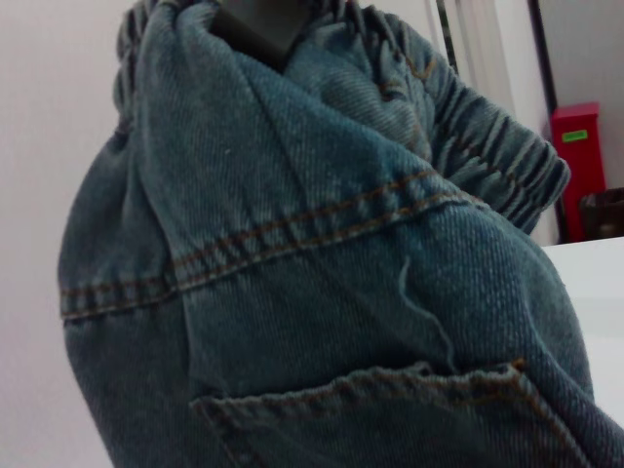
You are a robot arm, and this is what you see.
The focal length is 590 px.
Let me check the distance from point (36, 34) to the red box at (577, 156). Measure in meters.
About 2.342 m
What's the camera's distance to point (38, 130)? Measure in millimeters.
About 382 mm
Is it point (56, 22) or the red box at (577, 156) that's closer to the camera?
Point (56, 22)
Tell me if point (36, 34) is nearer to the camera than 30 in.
Yes
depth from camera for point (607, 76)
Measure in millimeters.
About 2236 mm
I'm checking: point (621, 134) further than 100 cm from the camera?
Yes
